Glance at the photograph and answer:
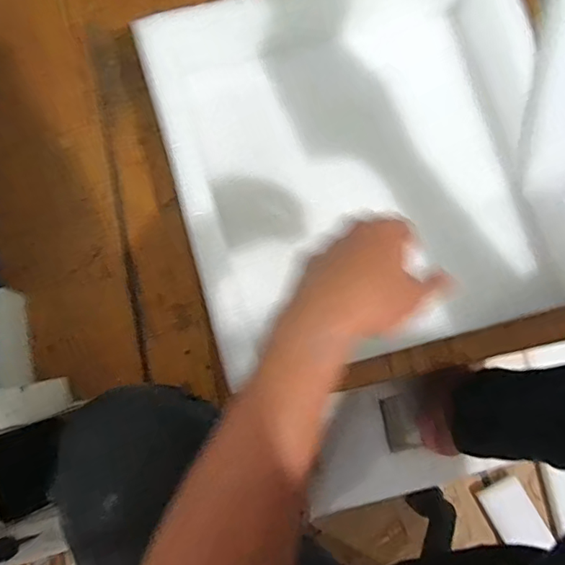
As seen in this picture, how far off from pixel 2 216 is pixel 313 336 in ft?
1.579

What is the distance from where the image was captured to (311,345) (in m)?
0.311

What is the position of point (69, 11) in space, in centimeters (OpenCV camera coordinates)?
(-28.1, -35.8, 68.0)

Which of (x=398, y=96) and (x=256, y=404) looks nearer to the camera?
(x=256, y=404)

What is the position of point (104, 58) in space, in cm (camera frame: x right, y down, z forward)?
(-23.4, -29.4, 67.6)

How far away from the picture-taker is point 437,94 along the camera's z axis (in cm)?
63.0

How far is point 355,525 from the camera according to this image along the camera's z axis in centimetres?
89.9

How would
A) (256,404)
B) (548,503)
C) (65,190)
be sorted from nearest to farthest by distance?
(256,404) < (65,190) < (548,503)

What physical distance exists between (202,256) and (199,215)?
1.81 inches

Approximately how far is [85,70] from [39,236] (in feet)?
0.749

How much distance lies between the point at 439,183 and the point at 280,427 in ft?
1.446

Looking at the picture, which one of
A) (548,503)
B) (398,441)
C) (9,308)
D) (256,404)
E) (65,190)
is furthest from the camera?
(548,503)

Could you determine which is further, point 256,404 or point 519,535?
point 519,535

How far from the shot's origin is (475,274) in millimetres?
625

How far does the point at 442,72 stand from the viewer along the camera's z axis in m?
0.628

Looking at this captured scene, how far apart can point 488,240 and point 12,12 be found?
26.43 inches

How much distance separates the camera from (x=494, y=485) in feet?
3.002

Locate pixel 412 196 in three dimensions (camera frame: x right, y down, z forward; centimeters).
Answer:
(16.1, -10.7, 64.8)

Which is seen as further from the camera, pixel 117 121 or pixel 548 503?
pixel 548 503

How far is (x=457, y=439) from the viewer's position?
0.762m

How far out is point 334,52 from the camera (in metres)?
0.630

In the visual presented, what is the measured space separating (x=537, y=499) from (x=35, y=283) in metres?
0.890

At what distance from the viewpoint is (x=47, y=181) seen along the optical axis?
63.3 centimetres
